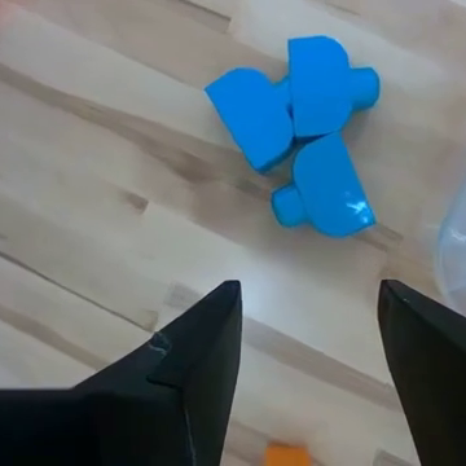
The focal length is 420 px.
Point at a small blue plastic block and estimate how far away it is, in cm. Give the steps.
Position in the image: (324, 199)
Edge pixels: (298, 153), (334, 236)
Size in pixels = √((334 - 298)² + (236 - 153)²) = 90 px
Real size ≈ 5.8 cm
Distance = focal length · real size / size in pixels = 420 · 5.8 / 90 = 27.1 cm
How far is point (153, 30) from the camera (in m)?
0.307
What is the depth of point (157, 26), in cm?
30.7
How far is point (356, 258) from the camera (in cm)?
30.0
